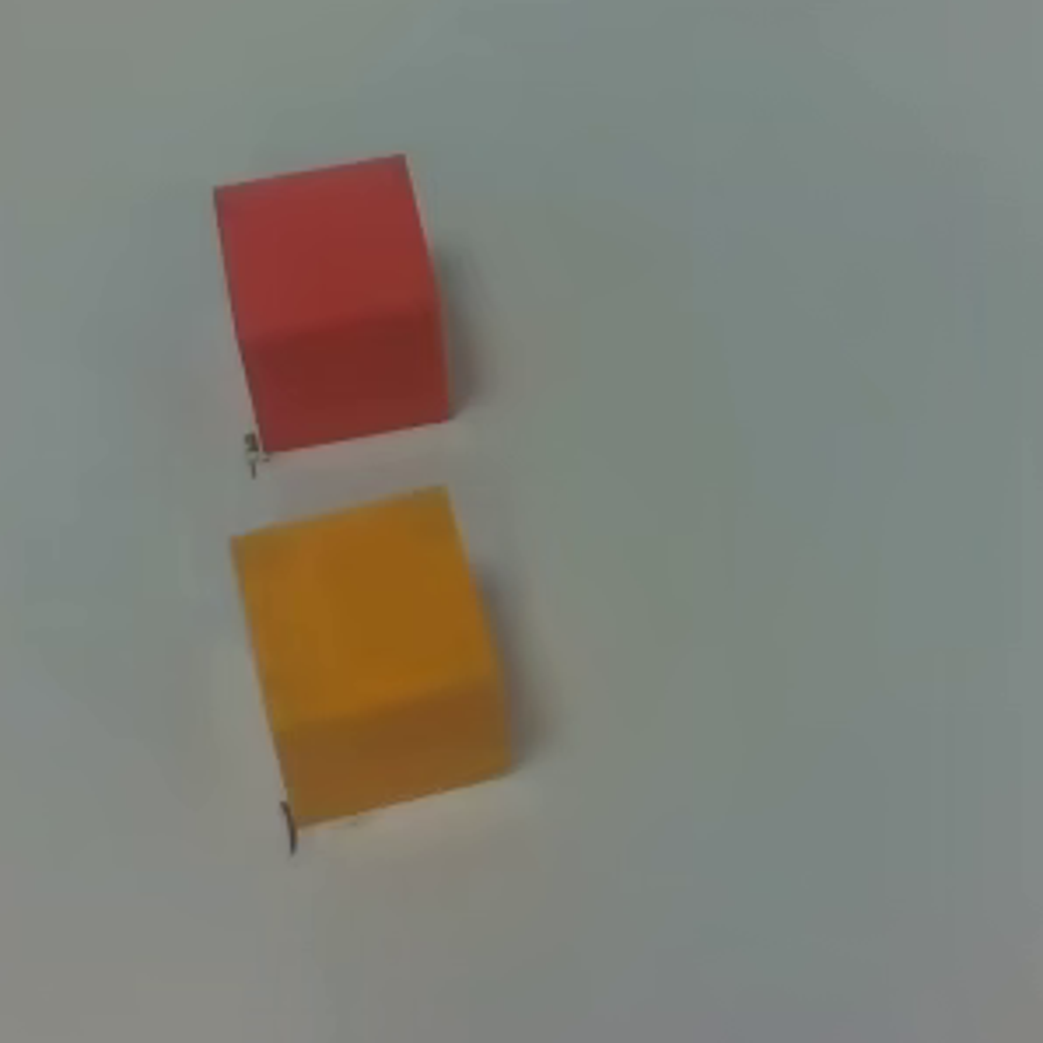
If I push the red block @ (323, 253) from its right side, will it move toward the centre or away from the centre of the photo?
away from the centre
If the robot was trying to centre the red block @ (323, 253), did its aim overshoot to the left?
no
